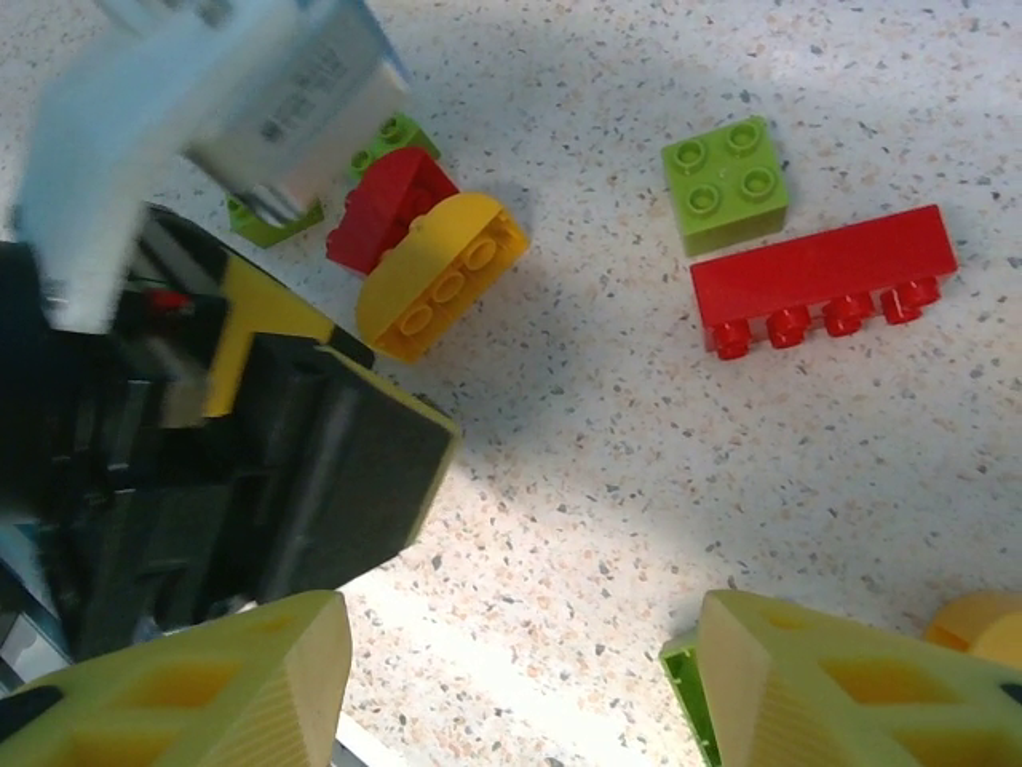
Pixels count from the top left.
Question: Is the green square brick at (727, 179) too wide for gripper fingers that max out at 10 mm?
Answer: Yep.

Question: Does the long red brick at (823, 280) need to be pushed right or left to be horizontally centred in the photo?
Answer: left

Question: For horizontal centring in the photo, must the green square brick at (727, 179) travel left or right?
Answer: left

